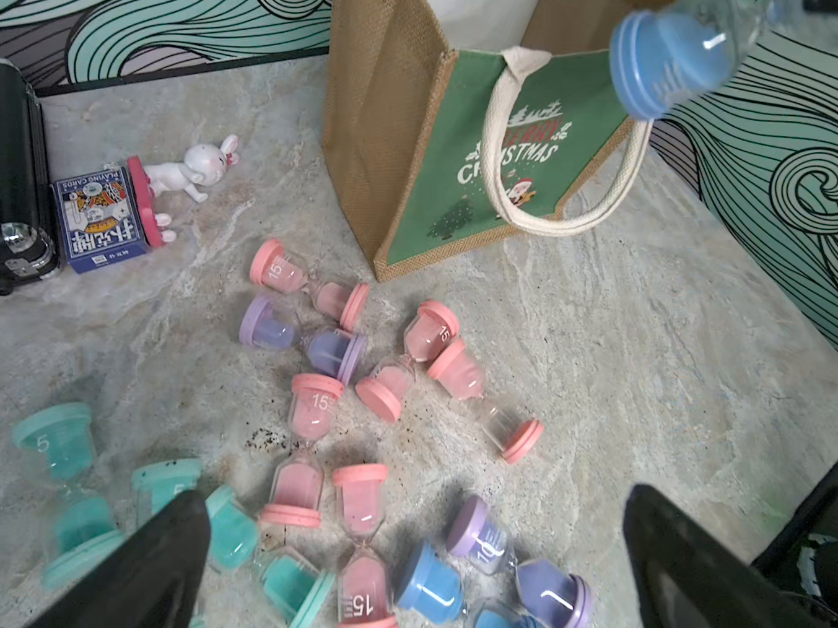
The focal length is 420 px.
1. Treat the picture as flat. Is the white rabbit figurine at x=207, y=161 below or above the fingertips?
Above.
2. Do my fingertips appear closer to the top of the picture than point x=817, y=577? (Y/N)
Y.
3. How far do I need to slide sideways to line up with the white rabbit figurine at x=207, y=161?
0.205 metres left.
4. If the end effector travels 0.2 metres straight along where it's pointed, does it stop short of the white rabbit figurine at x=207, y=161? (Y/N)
Y.
